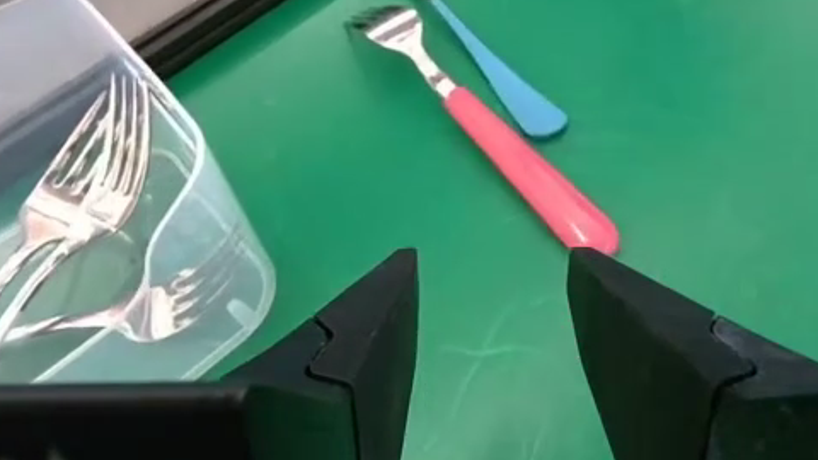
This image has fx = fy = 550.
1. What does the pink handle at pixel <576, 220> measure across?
17mm
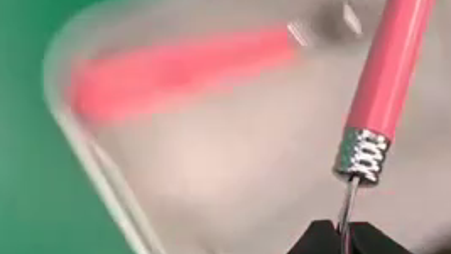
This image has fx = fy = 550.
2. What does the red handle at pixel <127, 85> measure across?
25mm
